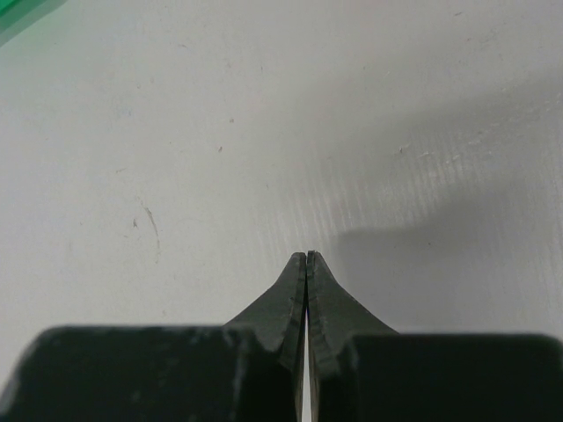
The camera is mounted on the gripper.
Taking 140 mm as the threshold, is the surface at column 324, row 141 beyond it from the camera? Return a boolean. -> true
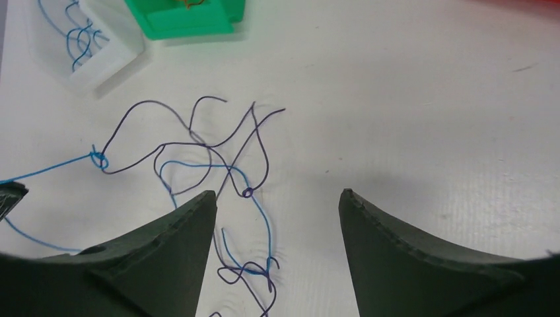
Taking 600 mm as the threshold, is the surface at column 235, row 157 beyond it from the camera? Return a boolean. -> false
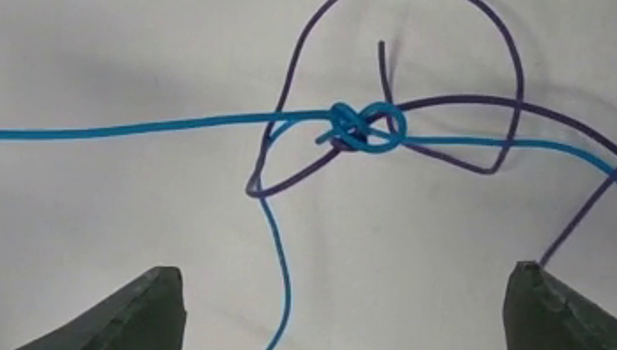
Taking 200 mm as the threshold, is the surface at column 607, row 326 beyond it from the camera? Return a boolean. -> false
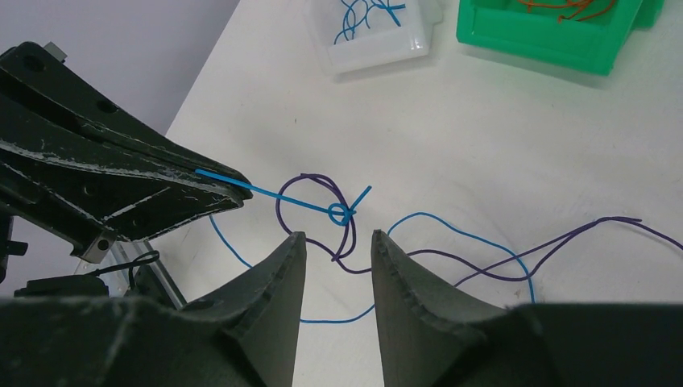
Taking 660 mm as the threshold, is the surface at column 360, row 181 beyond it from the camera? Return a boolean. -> false
